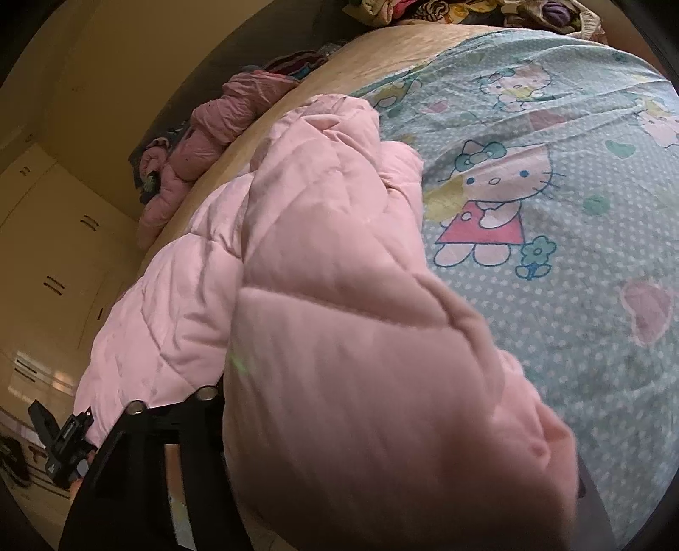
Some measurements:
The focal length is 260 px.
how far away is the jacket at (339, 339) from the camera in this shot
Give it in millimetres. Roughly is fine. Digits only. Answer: 64
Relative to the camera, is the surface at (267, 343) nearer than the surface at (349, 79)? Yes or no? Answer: yes
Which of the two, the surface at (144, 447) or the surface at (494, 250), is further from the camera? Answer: surface at (494, 250)
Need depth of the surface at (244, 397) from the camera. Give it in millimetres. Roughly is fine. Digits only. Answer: 64
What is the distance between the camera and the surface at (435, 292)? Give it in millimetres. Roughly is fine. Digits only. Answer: 63
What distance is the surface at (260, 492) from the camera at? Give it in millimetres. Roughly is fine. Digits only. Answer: 49
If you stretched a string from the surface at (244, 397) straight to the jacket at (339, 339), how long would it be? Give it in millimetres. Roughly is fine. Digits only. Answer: 32
